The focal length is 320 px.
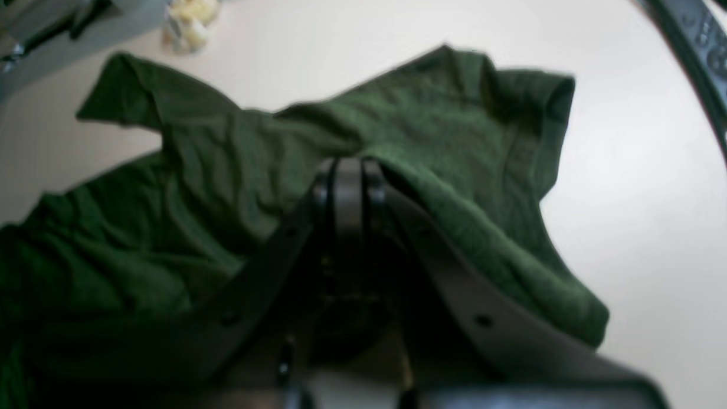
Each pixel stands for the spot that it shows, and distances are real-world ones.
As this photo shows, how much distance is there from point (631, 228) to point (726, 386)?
86 mm

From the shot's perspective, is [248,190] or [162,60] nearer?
[248,190]

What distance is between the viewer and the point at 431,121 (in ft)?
0.816

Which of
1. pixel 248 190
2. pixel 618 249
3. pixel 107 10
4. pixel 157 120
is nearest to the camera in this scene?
pixel 618 249

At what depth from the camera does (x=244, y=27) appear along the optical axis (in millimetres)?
382

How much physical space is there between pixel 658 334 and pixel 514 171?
117 mm

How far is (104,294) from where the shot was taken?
0.284 m

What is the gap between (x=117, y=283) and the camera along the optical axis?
28.4 centimetres

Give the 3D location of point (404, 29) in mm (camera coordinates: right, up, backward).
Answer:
(38, 164, -305)

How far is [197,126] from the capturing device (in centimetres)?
29.8

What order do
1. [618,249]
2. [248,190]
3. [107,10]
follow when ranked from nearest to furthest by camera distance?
[618,249]
[248,190]
[107,10]

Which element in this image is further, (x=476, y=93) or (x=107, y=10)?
(x=107, y=10)

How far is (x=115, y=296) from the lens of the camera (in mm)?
279

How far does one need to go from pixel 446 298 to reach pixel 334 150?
8.38 inches

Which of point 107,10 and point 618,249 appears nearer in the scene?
point 618,249

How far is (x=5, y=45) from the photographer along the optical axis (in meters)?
0.599

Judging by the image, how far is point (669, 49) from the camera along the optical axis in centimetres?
22.9

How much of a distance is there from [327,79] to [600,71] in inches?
8.66

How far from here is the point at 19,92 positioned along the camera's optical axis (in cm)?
51.2

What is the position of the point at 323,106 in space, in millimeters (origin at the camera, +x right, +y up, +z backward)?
(-35, 84, -277)

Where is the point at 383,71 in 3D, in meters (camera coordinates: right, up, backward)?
(0.018, 0.119, -0.291)

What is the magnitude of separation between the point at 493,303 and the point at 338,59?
0.304 m

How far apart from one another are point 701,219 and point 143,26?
0.643 metres
